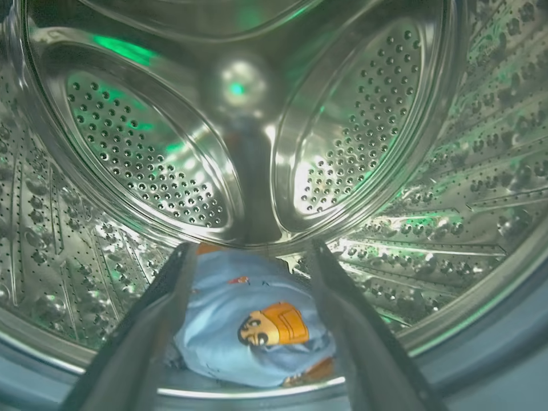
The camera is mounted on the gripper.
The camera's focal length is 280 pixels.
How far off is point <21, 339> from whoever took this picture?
146 millimetres
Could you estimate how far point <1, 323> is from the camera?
142 millimetres
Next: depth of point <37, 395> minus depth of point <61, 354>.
-21 millimetres
